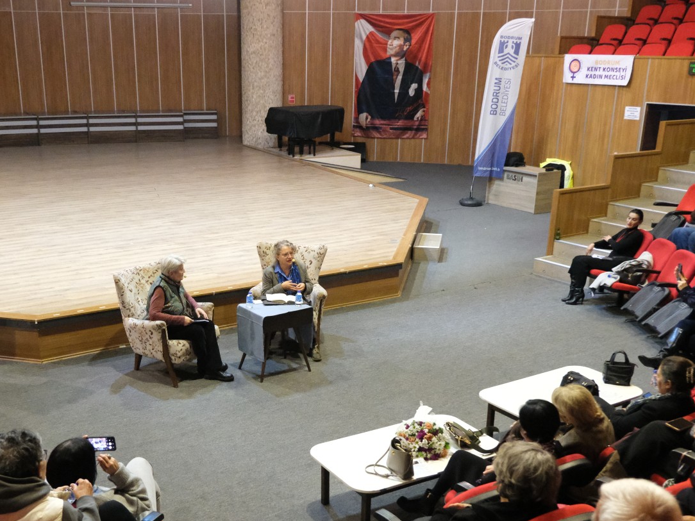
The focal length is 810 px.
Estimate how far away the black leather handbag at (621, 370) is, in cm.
662.3
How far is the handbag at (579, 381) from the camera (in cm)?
647.1
